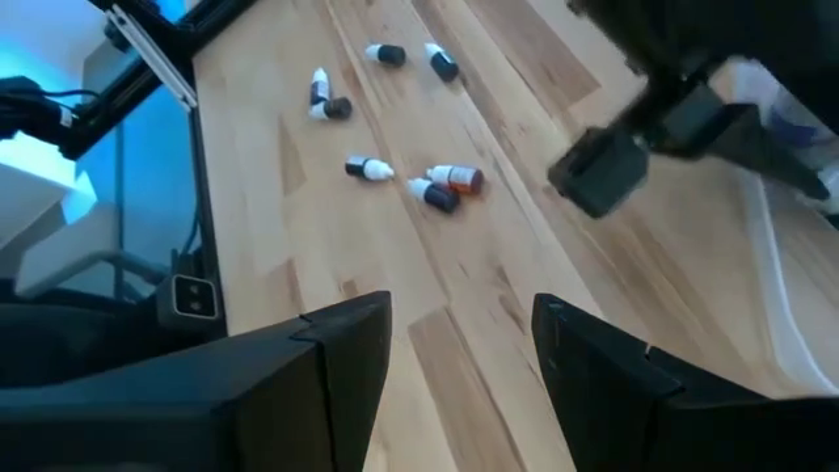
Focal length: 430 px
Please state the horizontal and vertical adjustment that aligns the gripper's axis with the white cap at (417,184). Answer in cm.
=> 2 left; 3 down
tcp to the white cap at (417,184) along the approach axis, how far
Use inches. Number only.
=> 10
